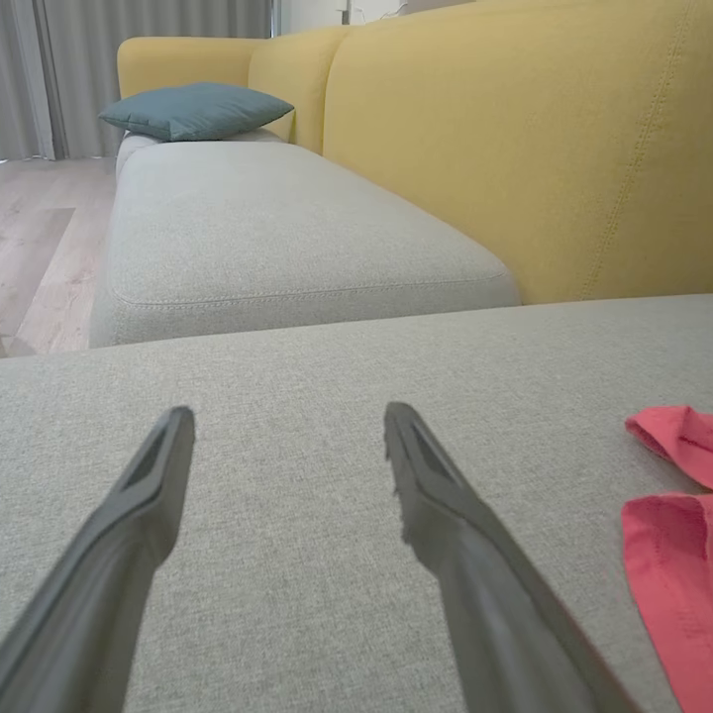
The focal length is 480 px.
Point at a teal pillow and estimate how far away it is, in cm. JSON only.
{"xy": [195, 112], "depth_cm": 147.5}
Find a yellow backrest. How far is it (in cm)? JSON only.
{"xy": [596, 127], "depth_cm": 56.1}
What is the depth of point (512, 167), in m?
0.696
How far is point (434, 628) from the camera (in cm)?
18.2
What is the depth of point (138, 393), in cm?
31.6
